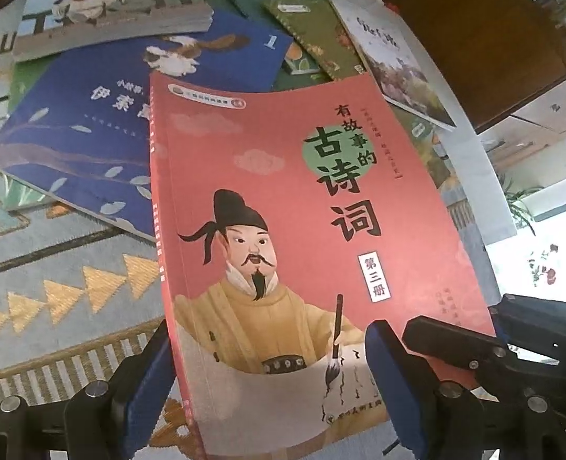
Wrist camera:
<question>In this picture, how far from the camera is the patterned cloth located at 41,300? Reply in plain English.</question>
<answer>I'd say 142 mm.</answer>
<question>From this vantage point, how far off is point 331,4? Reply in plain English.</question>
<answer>Looks like 349 mm.</answer>
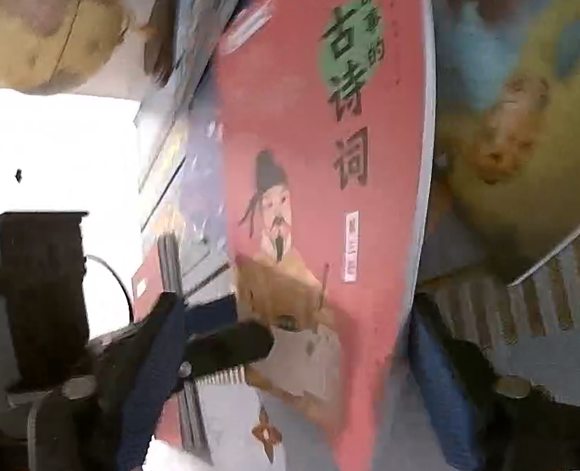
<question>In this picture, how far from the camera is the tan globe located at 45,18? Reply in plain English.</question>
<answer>I'd say 343 mm.</answer>
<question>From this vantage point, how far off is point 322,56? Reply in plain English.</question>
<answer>Looks like 170 mm.</answer>
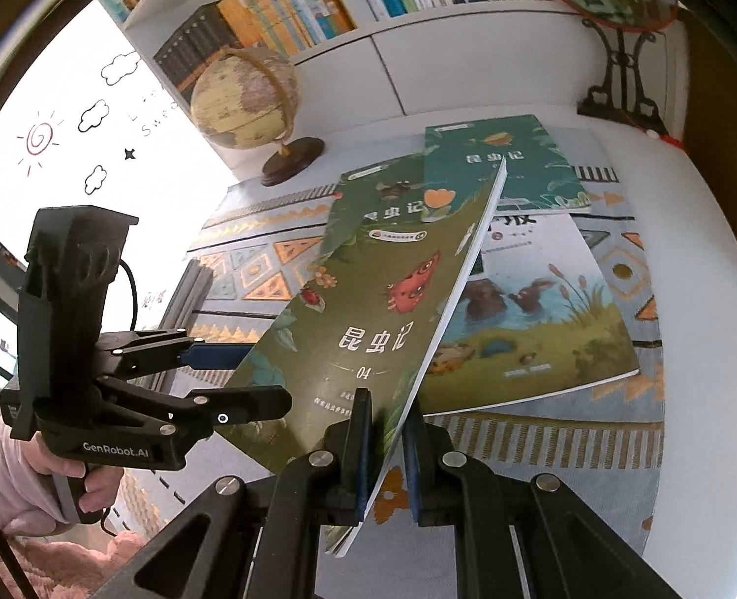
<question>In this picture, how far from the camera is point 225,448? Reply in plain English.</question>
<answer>I'd say 243 mm.</answer>
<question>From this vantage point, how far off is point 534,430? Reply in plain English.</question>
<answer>Looks like 157 mm.</answer>
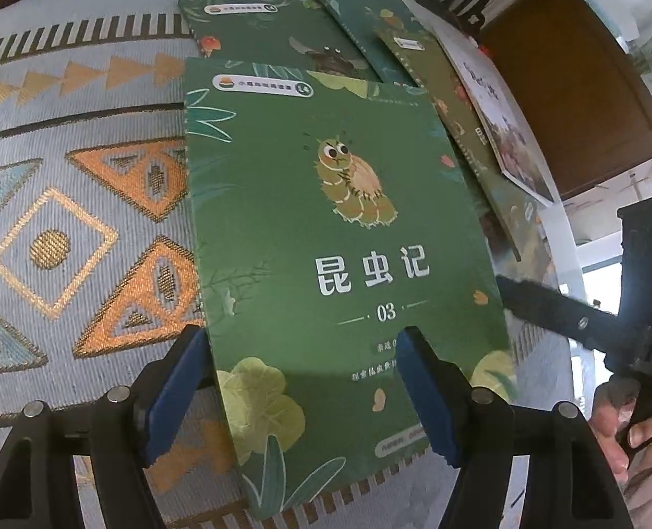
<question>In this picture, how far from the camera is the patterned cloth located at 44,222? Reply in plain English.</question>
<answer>I'd say 92 mm.</answer>
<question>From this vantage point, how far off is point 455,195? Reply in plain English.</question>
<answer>Looks like 188 mm.</answer>
